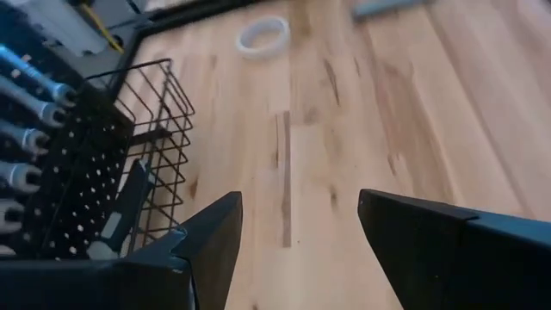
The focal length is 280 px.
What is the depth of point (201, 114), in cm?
45.9
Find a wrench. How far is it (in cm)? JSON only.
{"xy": [62, 91], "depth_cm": 31.7}
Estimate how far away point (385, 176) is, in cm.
31.7
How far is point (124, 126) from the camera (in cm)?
43.4
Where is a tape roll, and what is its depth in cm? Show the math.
Location: (274, 22)
Edges: (236, 47), (289, 30)
Apparent size = sqrt((289 - 236)^2 + (47 - 30)^2) = 56 px
Physical size: about 10.0 cm
Depth = focal length * physical size / apparent size = 280 * 10.0 / 56 = 50.0 cm
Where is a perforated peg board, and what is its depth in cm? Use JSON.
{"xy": [81, 164], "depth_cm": 34.5}
